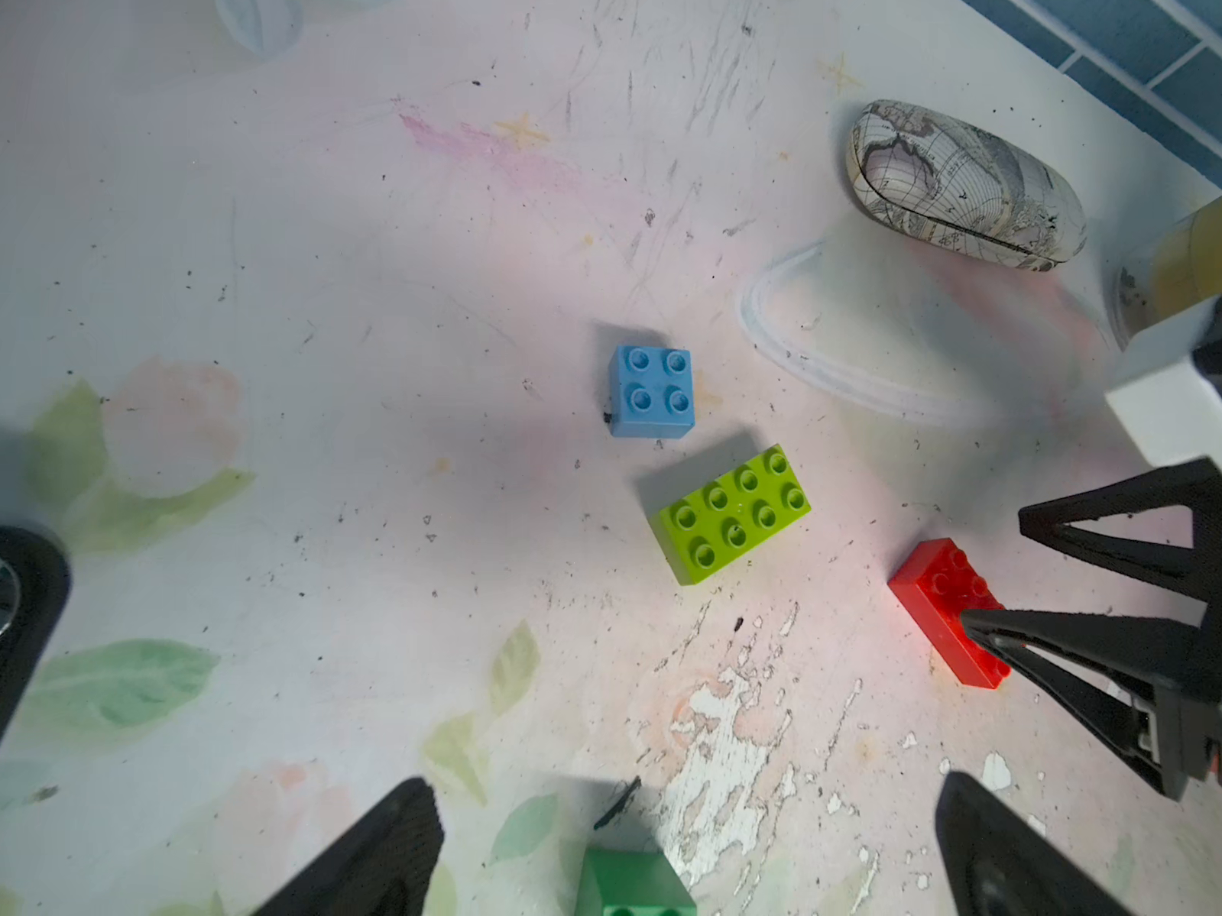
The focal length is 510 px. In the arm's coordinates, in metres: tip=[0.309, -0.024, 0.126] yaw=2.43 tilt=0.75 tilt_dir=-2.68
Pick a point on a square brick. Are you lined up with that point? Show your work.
Square brick: at (652, 390)
Going straight down, the gripper lands at: (584, 687)
Gap right in the picture ≈ 0.020 m
Gap up in the picture ≈ 0.113 m
Picture right, in the arm's axes = (cos(yaw), sin(yaw)) = (cos(2.43), sin(2.43)) = (-0.757, 0.653)
Picture up, in the arm's axes = (-sin(yaw), cos(yaw)) = (-0.653, -0.757)
Move = gap right · picture right + gap up · picture up = 0.020 · (-0.757, 0.653) + 0.113 · (-0.653, -0.757) = (-0.089, -0.072) m
New position = tip + move = (0.309, -0.024) + (-0.089, -0.072) = (0.220, -0.096) m
Distance to move = √((-0.089)² + (-0.072)²) = 0.114 m
Lined up (within 0.02 m)? 0.114 ≥ 0.02, so no
